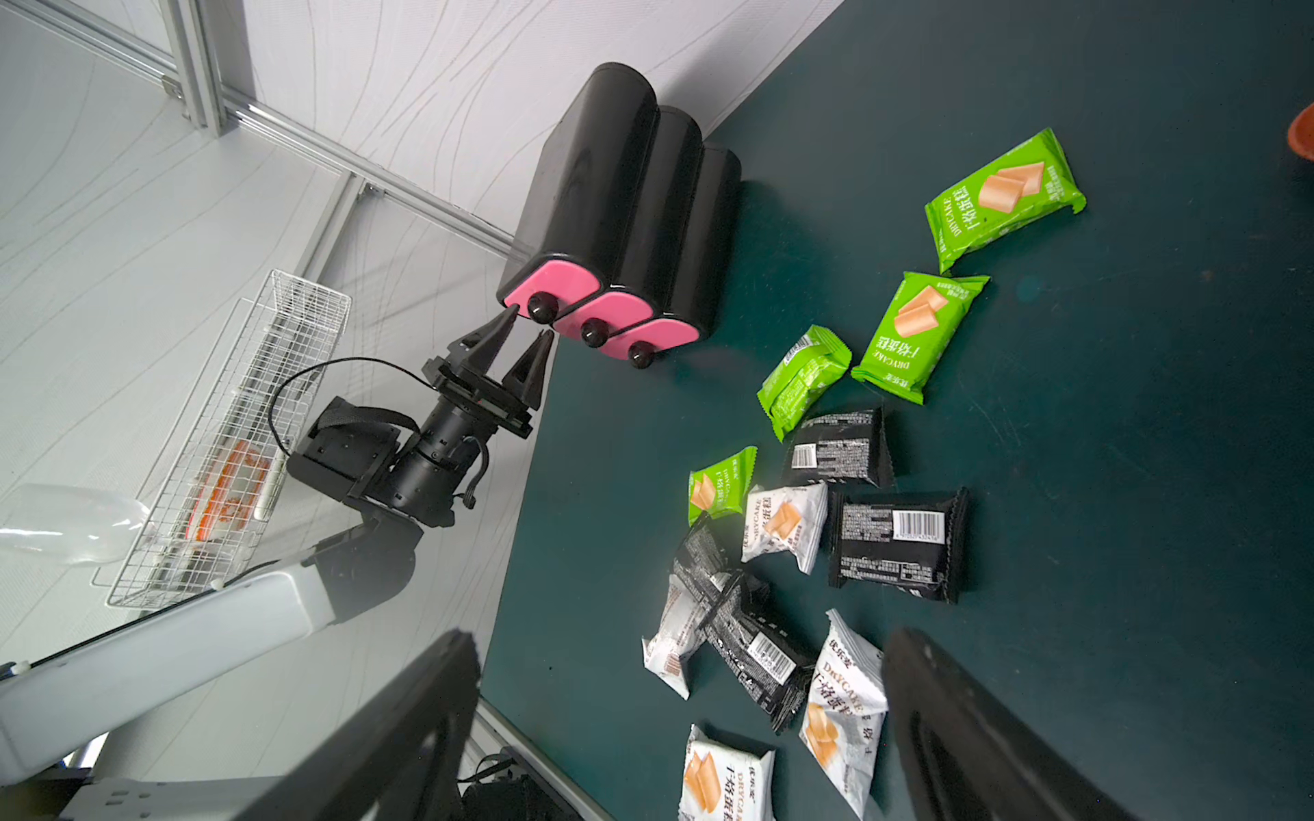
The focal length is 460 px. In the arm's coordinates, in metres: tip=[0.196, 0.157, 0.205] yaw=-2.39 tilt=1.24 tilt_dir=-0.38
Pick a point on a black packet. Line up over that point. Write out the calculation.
Black packet: at (896, 540)
Going straight down, the gripper lands at: (1033, 695)
Gap right in the picture ≈ -0.037 m
Gap up in the picture ≈ 0.070 m
Picture right, in the arm's axes = (cos(yaw), sin(yaw)) = (cos(-2.39), sin(-2.39)) = (-0.731, -0.683)
Picture up, in the arm's axes = (-sin(yaw), cos(yaw)) = (0.683, -0.731)
Move = gap right * picture right + gap up * picture up = -0.037 * (-0.731, -0.683) + 0.070 * (0.683, -0.731) = (0.075, -0.026) m
Goal = tip + move = (0.196, 0.157) + (0.075, -0.026) = (0.271, 0.131) m
Length of the move = sqrt(0.075^2 + (-0.026)^2) = 0.079 m
Already lined up (within 0.02 m)? 0.079 >= 0.02, so no
